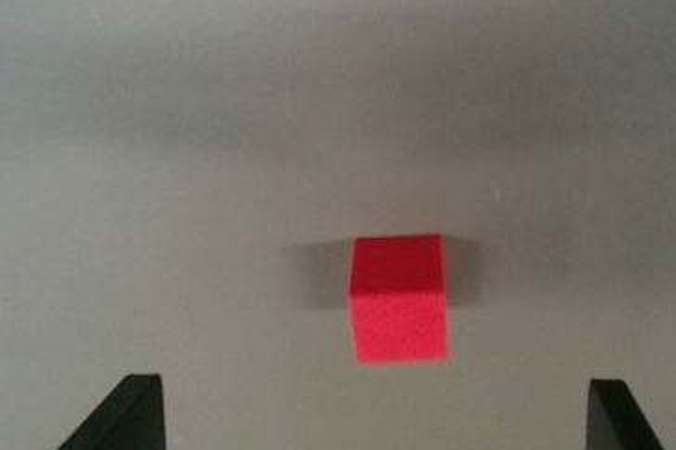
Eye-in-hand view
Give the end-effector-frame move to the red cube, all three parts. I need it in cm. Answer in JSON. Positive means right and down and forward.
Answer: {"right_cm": 0.1, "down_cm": -0.8, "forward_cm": 10.4}
